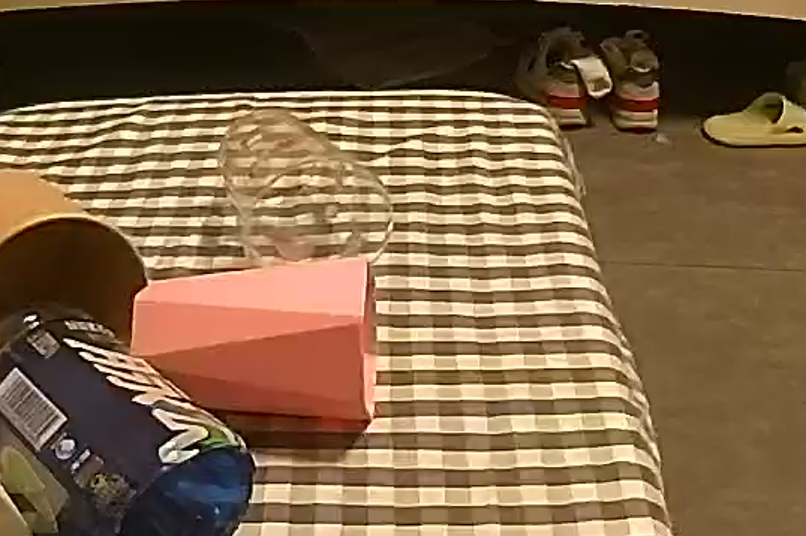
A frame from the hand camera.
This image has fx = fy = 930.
If the pink faceted box located at (277, 339) were picked up and set down at the brown paper cup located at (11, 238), it would have traveled across the image to the left.
Vertical direction in the photo, the pink faceted box located at (277, 339) to the blue-labelled bottle: down.
Sliding the brown paper cup over to the blue-labelled bottle would move it in the image in this vertical direction: down.
Relative to the blue-labelled bottle, the pink faceted box located at (277, 339) is on the right in the image.
